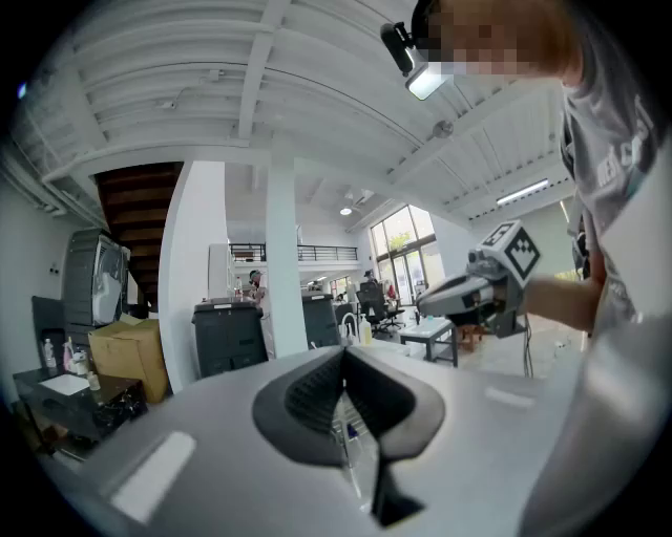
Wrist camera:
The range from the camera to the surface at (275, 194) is 45.4 in.
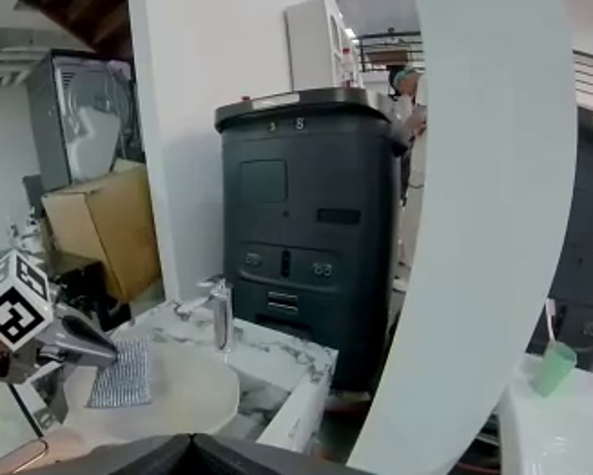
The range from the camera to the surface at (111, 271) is 33.5 in.
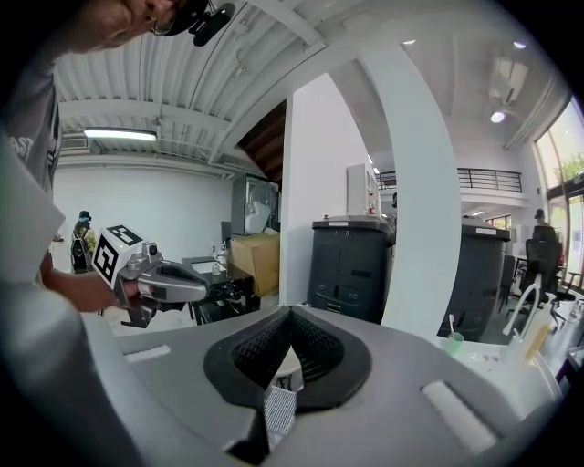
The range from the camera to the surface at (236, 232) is 75.7 in.
